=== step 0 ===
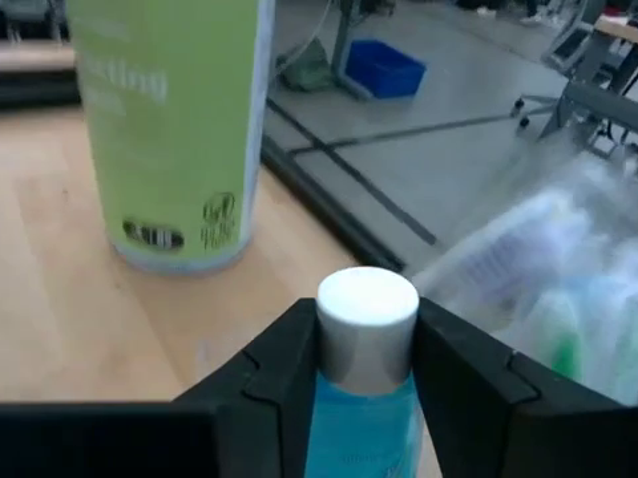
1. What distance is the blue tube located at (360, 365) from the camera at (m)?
about 0.091 m
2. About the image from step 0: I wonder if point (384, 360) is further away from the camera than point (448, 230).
no
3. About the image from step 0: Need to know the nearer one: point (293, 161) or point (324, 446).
point (324, 446)
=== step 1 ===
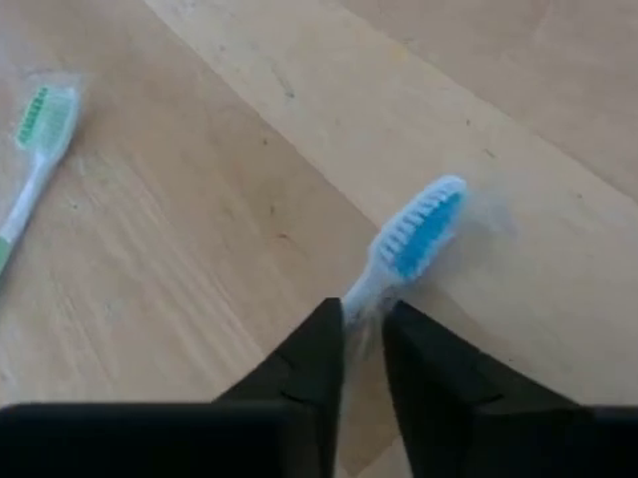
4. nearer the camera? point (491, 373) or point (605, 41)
point (491, 373)
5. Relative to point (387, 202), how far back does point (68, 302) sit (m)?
about 0.031 m
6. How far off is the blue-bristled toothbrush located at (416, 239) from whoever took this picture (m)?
about 0.103 m
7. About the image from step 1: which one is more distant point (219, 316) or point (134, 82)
point (134, 82)
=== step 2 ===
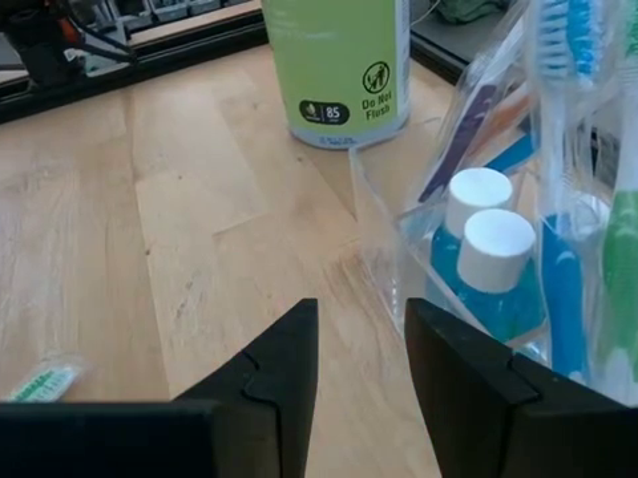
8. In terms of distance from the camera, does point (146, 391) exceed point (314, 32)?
no
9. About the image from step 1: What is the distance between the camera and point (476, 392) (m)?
about 0.061 m
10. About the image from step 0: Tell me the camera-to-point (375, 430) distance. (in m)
about 0.098 m
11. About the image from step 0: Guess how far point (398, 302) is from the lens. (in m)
about 0.093 m
